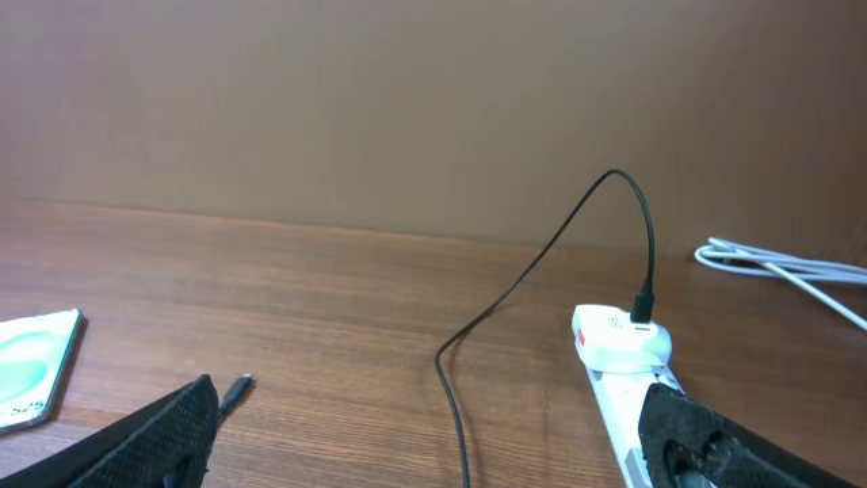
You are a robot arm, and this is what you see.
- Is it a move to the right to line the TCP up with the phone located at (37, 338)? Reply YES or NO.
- NO
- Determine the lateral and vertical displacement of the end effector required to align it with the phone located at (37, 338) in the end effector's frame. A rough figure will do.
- 0.34 meters left, then 0.16 meters down.
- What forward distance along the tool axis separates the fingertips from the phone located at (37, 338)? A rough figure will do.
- 0.24 meters forward.
